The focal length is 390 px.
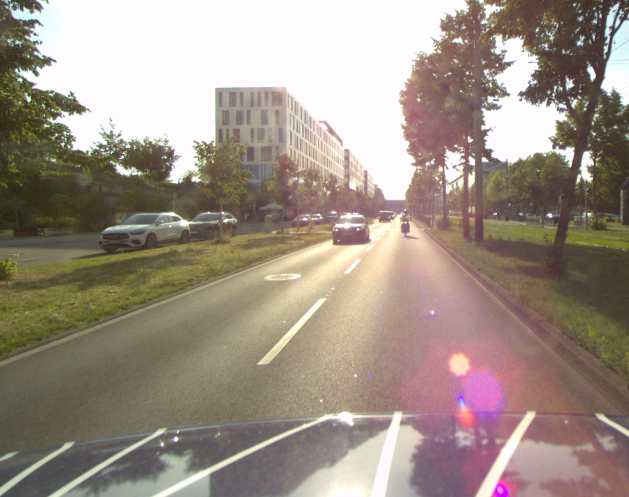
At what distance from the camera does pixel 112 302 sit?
8429 mm

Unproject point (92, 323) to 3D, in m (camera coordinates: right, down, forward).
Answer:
(-3.28, 1.11, 7.12)

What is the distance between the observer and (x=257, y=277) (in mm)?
11290

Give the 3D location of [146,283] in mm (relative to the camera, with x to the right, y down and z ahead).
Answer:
(-3733, 761, 10387)

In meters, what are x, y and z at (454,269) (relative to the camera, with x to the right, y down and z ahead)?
(4.03, 0.60, 10.68)

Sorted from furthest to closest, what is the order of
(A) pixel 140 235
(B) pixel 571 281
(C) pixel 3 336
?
(A) pixel 140 235 → (B) pixel 571 281 → (C) pixel 3 336

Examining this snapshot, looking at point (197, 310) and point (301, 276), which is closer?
point (197, 310)

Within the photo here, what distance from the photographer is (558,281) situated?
23.3 feet

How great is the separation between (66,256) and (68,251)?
205 centimetres

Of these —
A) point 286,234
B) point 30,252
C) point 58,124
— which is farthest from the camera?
point 286,234

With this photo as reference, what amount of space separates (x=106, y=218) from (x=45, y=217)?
9128 millimetres

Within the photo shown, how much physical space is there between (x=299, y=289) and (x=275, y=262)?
501 centimetres

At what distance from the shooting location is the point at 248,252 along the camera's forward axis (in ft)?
54.4

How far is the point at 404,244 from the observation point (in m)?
19.3

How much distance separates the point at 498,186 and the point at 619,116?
3042 centimetres

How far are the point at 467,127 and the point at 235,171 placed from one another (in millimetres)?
11553

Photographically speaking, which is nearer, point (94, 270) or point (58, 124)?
point (58, 124)

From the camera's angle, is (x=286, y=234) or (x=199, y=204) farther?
(x=199, y=204)

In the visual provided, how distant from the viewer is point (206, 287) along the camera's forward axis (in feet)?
32.9

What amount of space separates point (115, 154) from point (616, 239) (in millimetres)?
39586

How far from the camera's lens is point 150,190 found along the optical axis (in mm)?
48654

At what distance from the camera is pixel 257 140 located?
7706 cm

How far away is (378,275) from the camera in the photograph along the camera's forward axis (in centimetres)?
1054
